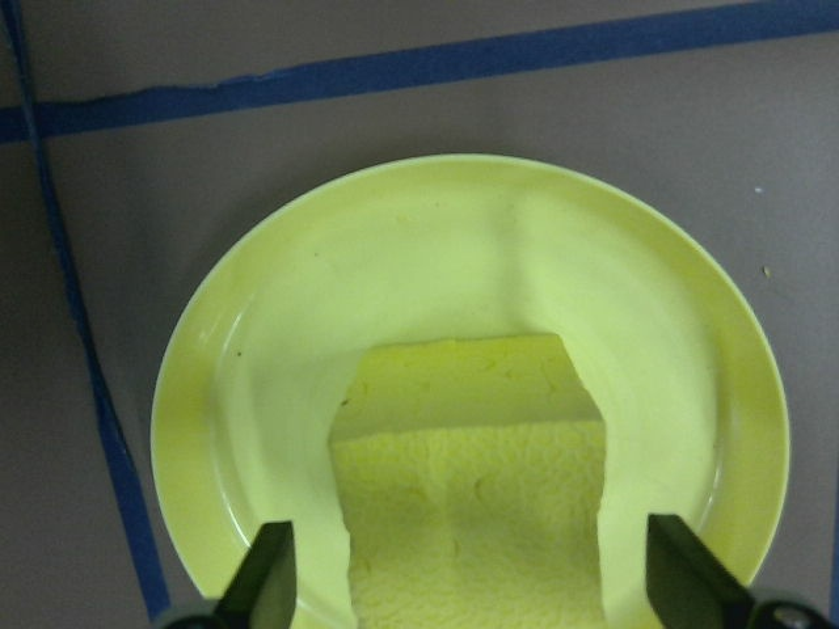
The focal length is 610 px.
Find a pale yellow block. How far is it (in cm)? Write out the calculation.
Pixel: (472, 524)
Endpoints: (336, 481), (603, 481)
Apparent span = 603 - 336 = 267 px
Actual span ≈ 6.2 cm
Distance = focal length · actual span / apparent span = 610 · 6.2 / 267 = 14.2 cm
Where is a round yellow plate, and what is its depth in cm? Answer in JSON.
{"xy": [459, 248], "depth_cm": 18.1}
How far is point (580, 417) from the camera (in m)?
0.140
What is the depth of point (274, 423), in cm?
20.3
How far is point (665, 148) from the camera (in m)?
0.179
